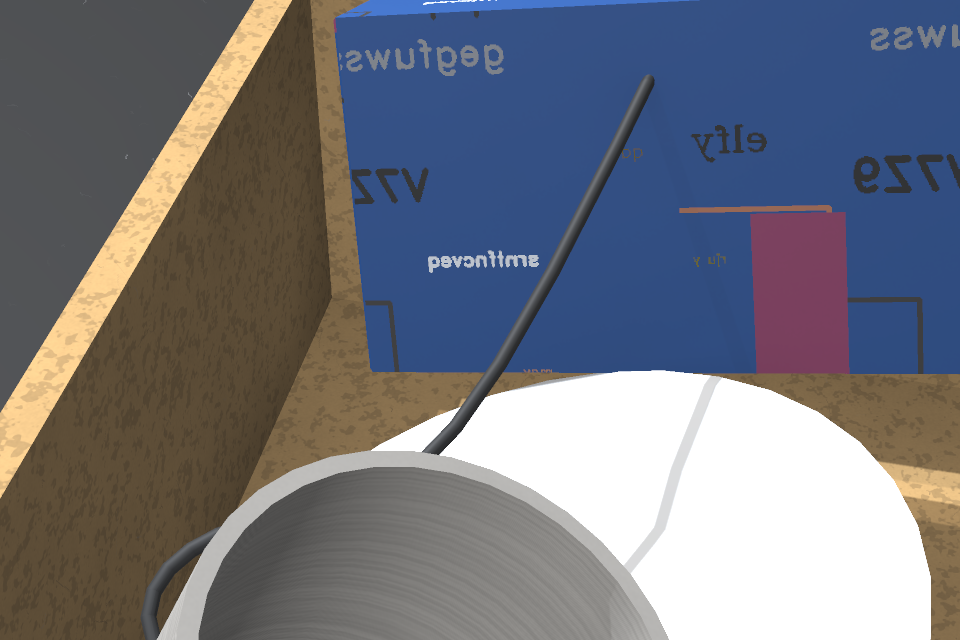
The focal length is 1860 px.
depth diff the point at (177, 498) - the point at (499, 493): 0.176 m
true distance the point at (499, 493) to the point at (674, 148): 0.158 m
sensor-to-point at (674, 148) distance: 0.429 m
